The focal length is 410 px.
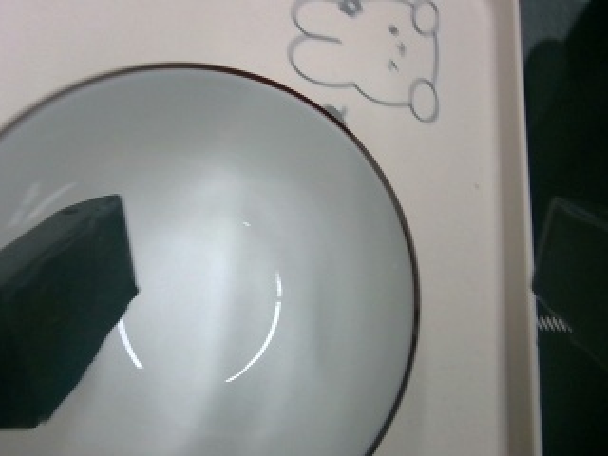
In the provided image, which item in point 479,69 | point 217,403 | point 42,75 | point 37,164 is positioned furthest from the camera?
point 479,69

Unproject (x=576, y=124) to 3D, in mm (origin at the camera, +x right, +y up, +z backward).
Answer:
(137, 52, -206)

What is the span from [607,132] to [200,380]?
0.225 m

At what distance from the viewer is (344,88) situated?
189 mm

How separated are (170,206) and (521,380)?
0.155 metres

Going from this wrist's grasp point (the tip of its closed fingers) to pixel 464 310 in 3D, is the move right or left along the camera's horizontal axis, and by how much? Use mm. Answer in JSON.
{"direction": "right", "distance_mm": 56}

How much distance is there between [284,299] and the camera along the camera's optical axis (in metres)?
0.158

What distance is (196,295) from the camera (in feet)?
0.516

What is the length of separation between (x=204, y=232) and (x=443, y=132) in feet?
0.384

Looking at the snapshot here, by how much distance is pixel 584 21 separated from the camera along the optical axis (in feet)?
0.727

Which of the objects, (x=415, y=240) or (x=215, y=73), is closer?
(x=215, y=73)

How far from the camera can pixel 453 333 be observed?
16.7cm

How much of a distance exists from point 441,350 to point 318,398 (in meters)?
0.055

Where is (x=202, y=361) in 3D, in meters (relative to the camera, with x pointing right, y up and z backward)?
(-0.037, -0.049, -0.151)

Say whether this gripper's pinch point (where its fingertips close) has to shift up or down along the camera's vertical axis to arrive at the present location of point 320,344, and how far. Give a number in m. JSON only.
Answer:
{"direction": "down", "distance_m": 0.041}

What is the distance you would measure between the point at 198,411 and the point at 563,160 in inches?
7.79

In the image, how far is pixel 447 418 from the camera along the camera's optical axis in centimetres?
15.8

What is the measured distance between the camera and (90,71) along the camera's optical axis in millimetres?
174

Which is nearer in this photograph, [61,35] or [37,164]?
[37,164]

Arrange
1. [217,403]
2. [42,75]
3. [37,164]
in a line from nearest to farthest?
[37,164]
[217,403]
[42,75]

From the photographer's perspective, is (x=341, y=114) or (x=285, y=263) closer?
(x=285, y=263)

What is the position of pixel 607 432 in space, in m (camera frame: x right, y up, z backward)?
(0.121, -0.081, -0.163)

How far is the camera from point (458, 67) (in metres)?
0.201

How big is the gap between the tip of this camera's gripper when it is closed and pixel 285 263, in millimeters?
52

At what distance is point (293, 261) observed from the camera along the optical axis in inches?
6.21

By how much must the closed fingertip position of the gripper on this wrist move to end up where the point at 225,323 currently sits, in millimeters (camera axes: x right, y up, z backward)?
(-40, -34, -44)
